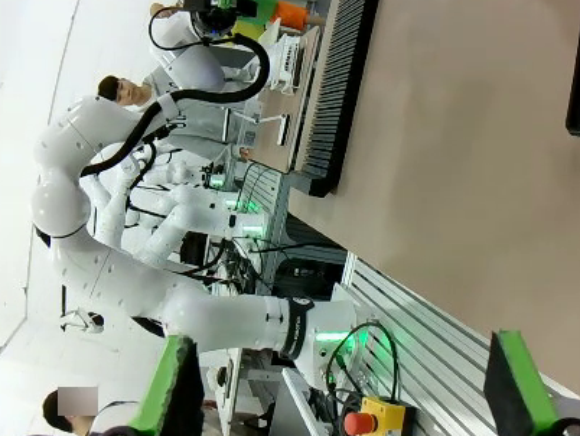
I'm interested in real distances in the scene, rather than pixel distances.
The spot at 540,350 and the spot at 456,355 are 37cm apart.
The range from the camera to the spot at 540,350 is 36cm.
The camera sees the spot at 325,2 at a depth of 494cm.
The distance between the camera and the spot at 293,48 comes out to 221cm.
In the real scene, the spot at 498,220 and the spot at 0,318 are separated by 565cm, point to point.
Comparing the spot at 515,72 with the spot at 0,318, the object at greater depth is the spot at 0,318.
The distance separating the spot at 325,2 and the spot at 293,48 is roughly 310cm.
